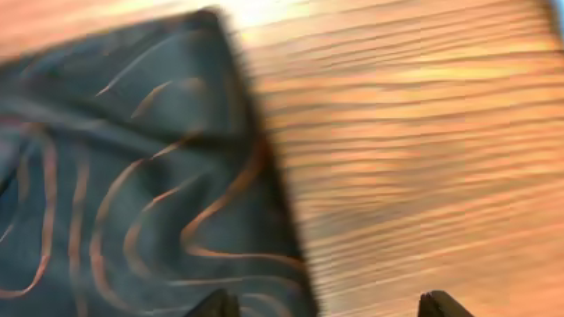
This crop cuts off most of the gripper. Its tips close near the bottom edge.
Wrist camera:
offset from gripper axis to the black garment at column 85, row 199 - Left 4.2 inches; down 1.3 inches.
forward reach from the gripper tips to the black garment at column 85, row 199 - 3.9 inches.
